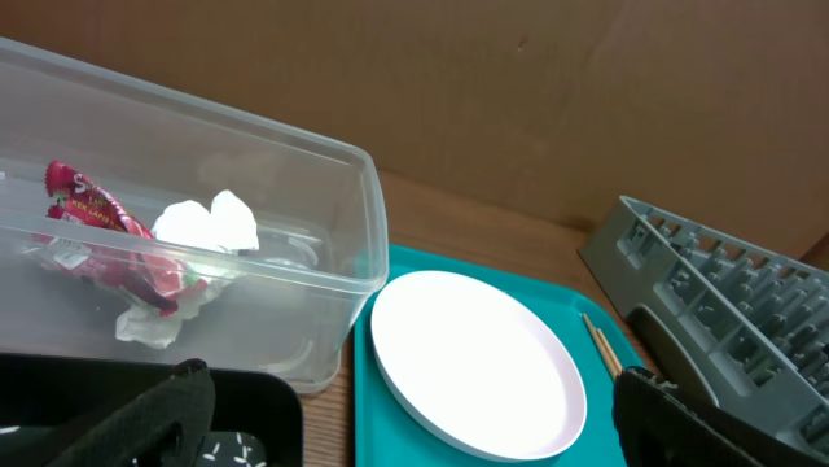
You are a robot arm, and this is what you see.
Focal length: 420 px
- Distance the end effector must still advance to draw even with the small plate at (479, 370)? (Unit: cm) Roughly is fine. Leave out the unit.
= 19
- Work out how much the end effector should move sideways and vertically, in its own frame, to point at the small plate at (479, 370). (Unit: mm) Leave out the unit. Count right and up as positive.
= (+53, -177)
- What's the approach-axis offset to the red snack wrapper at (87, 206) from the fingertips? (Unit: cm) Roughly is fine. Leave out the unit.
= 17
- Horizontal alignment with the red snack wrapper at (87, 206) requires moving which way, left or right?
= left
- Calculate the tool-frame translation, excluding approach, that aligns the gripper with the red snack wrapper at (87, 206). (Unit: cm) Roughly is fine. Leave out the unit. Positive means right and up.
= (-21, -3)
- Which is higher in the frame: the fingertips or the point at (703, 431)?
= the fingertips
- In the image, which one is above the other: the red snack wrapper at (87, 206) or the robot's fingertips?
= the red snack wrapper at (87, 206)
